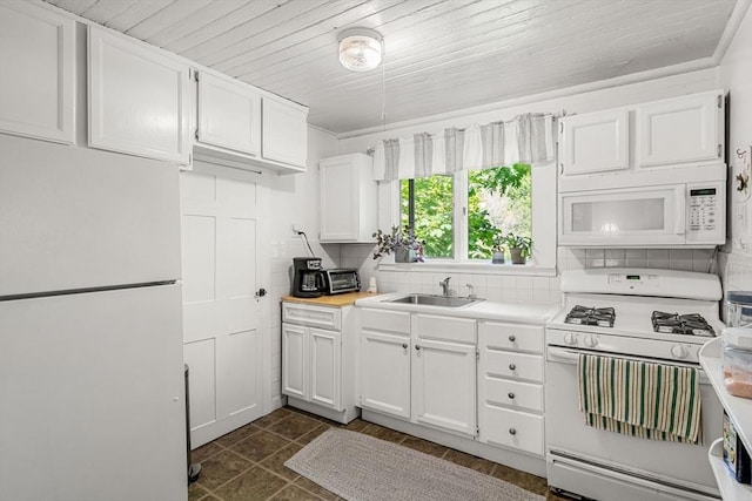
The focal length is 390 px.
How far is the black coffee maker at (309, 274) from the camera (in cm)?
327.9
